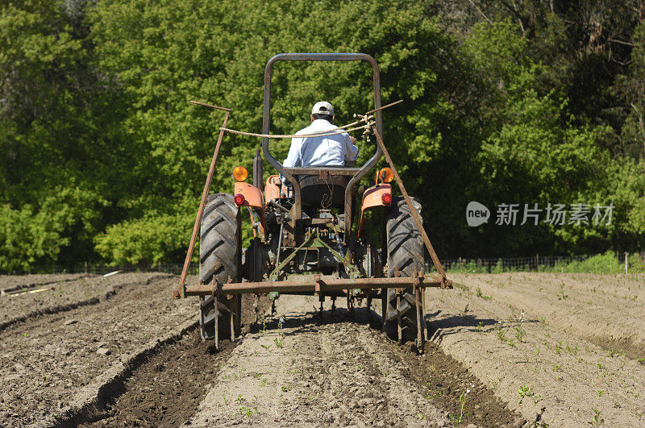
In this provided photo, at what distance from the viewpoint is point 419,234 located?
44.5ft

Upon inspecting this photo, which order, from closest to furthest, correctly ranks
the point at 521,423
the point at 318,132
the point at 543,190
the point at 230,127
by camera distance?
the point at 521,423, the point at 318,132, the point at 230,127, the point at 543,190

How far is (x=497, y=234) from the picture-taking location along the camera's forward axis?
54.3 meters

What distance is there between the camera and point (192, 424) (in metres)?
8.90

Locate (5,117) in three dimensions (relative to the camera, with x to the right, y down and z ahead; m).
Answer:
(-10.72, -3.27, 47.47)

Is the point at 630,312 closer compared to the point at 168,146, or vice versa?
the point at 630,312

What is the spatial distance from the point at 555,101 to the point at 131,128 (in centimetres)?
1596

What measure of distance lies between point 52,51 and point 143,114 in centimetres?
370

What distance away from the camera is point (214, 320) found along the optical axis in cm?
1362

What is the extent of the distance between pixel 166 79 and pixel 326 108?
3389 centimetres

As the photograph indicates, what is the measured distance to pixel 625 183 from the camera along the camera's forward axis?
1914 inches

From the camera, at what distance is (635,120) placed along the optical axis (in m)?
53.9

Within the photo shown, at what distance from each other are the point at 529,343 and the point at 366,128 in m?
2.66

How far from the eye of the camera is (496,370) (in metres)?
10.8

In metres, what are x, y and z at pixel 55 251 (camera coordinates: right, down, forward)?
(-8.75, 1.21, 45.97)

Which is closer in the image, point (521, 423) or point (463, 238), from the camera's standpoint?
point (521, 423)

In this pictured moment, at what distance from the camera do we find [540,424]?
28.1 feet

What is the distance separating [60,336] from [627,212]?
118 ft

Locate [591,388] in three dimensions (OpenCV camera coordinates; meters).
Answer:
(1.89, 1.22, 9.87)

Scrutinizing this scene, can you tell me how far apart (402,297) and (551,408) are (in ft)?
14.7

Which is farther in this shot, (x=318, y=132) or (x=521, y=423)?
(x=318, y=132)

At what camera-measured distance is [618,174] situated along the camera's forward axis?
1943 inches

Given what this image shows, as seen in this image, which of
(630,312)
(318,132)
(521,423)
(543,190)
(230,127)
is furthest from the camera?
(543,190)
